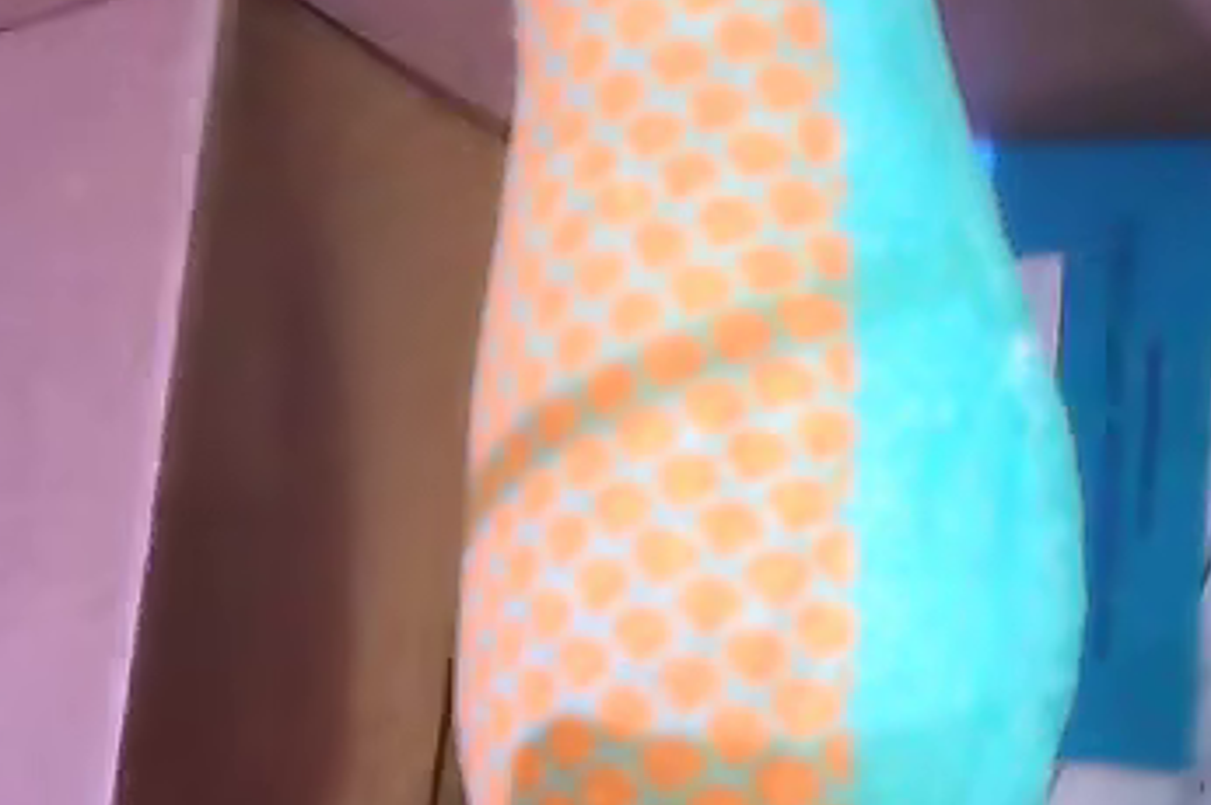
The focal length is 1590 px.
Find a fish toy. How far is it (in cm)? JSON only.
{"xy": [757, 568], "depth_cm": 9.7}
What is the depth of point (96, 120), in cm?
20.0
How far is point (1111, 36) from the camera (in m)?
0.180
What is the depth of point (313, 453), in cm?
20.7
